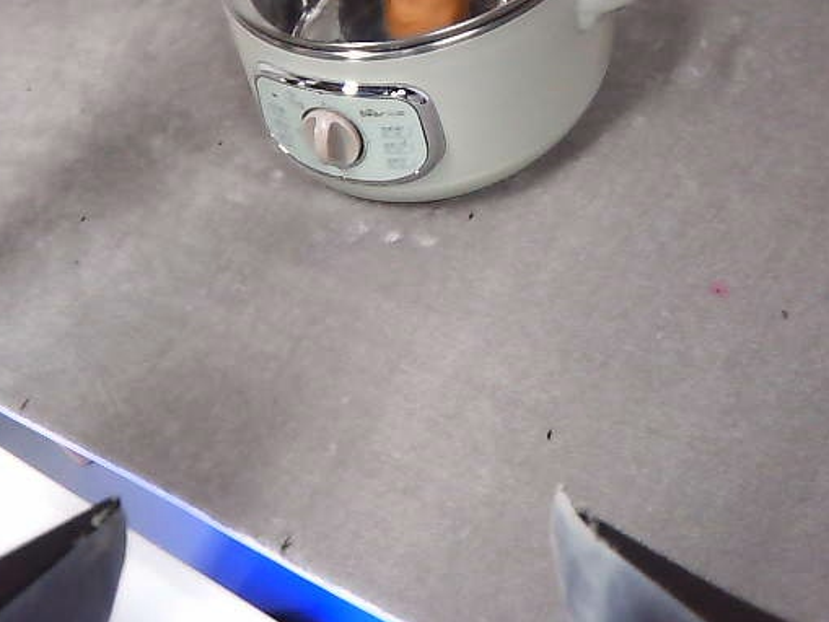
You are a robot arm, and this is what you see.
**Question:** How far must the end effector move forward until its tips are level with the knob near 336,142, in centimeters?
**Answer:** 33.7 cm.

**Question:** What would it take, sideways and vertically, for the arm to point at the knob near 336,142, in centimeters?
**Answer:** Left 0.8 cm, up 4.4 cm.

